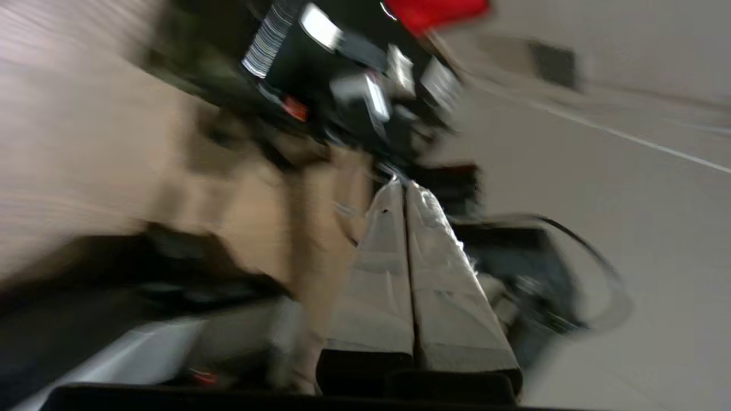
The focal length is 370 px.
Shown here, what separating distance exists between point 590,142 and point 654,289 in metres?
0.390

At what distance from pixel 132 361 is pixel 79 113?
32.3 centimetres

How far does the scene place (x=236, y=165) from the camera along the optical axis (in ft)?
2.373

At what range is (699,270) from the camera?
843 millimetres

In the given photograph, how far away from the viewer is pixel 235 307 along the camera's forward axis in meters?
0.554

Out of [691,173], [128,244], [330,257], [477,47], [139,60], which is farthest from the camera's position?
[330,257]

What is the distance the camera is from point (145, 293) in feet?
1.650

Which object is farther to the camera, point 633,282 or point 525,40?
point 633,282

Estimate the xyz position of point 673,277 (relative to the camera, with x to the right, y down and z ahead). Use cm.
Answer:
(72.9, 15.9, 86.8)

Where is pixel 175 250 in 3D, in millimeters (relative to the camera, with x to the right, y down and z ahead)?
(-333, 70, 646)

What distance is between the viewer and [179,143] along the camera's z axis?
0.609m

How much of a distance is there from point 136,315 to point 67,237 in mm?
188

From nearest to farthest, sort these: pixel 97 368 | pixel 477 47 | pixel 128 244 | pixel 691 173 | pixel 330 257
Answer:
pixel 97 368
pixel 128 244
pixel 477 47
pixel 691 173
pixel 330 257

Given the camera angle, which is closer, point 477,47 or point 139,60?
point 139,60

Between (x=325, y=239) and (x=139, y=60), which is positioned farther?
(x=325, y=239)

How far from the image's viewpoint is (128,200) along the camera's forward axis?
581 mm

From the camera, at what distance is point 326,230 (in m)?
1.102

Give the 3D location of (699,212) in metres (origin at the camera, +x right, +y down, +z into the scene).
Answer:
(0.773, 0.003, 0.847)

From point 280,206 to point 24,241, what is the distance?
0.467 meters

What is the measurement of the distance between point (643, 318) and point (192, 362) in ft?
3.289

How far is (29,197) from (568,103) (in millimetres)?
966

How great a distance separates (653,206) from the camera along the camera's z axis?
0.895 meters

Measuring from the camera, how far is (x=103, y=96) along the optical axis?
1.609 ft
